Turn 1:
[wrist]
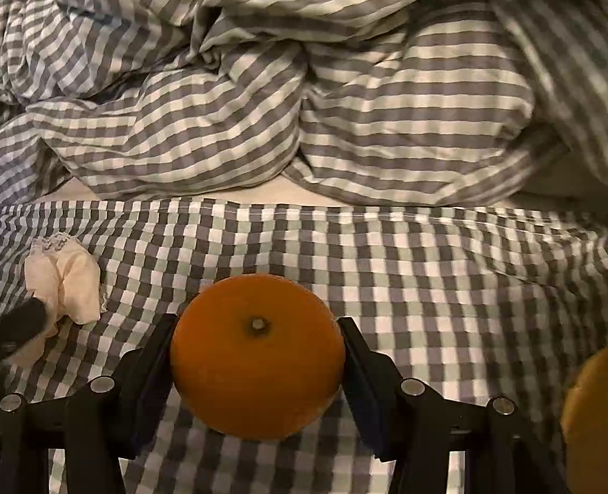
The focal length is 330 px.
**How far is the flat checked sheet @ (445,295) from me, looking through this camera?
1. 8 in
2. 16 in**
1

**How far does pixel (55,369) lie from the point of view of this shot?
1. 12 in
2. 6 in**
2

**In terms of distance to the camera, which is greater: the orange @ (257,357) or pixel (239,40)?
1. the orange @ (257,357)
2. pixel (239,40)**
2

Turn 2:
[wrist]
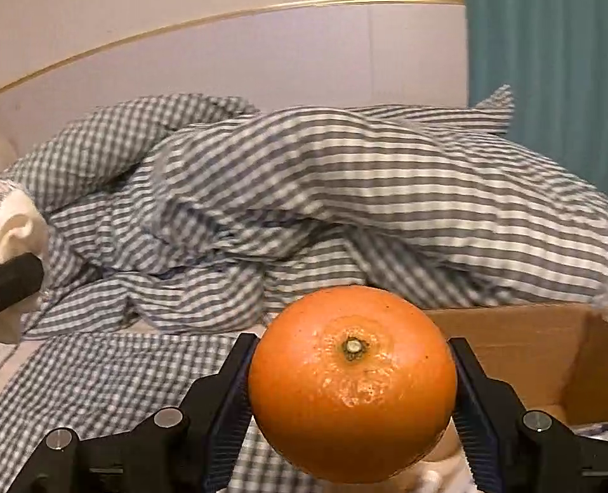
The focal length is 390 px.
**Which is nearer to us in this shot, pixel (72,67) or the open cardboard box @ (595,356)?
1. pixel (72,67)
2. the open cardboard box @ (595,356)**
2

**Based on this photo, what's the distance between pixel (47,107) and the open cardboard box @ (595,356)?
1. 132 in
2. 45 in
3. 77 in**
3

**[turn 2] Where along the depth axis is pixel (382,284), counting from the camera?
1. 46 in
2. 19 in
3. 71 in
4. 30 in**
2

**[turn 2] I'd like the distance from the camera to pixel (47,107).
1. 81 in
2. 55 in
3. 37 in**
2

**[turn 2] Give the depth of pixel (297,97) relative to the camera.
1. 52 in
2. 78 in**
1

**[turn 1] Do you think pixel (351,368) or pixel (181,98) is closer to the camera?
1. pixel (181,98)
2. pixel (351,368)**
2

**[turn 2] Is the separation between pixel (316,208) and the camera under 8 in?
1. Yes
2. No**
2

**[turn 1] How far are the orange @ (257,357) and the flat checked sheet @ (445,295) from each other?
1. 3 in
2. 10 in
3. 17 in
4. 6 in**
4

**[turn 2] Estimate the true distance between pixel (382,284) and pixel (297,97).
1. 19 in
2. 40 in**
2

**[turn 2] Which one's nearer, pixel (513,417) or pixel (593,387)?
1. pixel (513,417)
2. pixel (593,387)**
1

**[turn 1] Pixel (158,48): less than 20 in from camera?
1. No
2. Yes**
2

